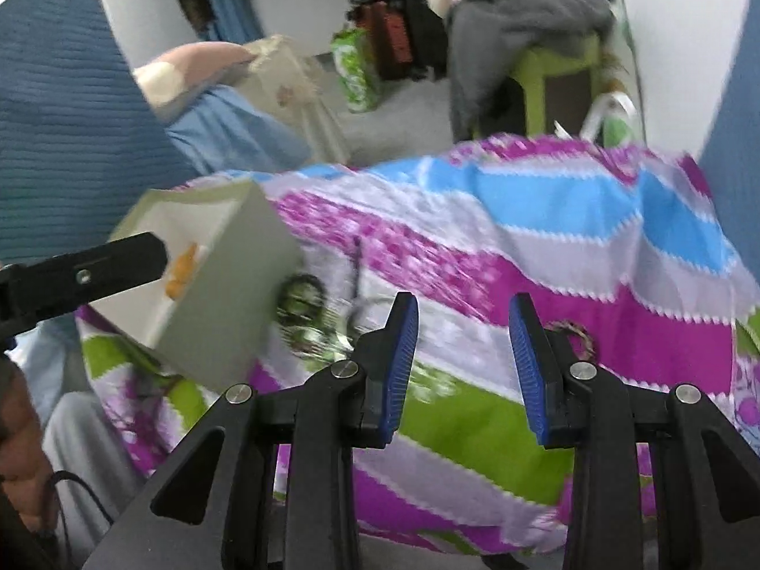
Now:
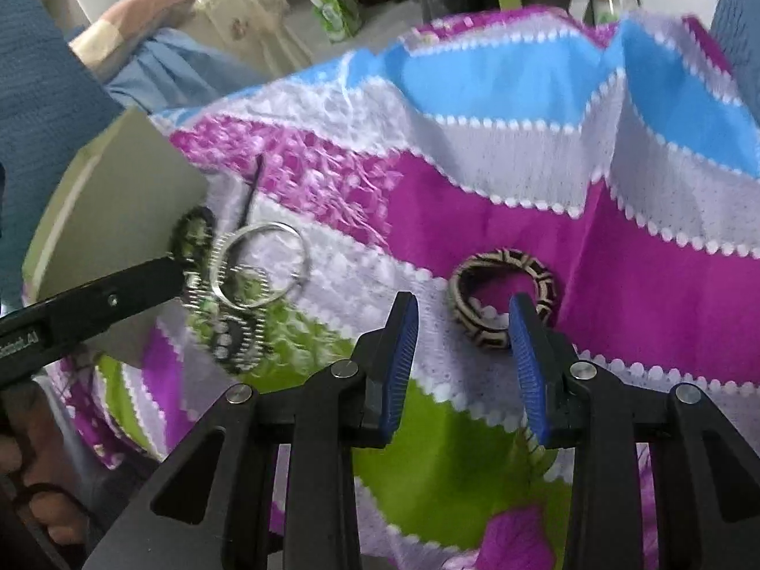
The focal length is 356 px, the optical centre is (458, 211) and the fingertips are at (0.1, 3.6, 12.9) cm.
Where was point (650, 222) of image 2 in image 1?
[649, 303]
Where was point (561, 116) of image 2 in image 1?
[595, 233]
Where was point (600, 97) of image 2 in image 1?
[623, 226]
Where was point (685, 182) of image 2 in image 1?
[671, 277]
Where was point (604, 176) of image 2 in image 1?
[627, 278]
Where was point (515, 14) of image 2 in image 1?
[559, 147]
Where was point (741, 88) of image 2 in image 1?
[715, 206]
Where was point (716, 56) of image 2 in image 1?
[700, 184]
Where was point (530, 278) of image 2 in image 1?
[580, 338]
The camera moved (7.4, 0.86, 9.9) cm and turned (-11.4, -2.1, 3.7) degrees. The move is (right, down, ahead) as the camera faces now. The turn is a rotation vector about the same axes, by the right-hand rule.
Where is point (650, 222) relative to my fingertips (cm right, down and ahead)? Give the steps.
In image 1: (649, 303)
Lens distortion: too large to triangulate
Depth by eye ≈ 14.7 cm
Right of the camera ≈ 8.9 cm
Down from the camera ≈ 0.5 cm
From the fingertips = (right, down, depth) - fingertips = (8.9, 0.5, 14.7) - (0.1, 3.6, 12.9) = (8.8, -3.1, 1.8) cm
Is that point where the fingertips would close? no
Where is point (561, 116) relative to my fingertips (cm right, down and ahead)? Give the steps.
In image 1: (595, 233)
Lens distortion: too large to triangulate
Depth by eye ≈ 20.8 cm
Right of the camera ≈ 6.3 cm
Down from the camera ≈ -5.9 cm
From the fingertips = (right, down, depth) - fingertips = (6.3, -5.9, 20.8) - (0.1, 3.6, 12.9) = (6.2, -9.5, 7.9) cm
Is that point where the fingertips would close? no
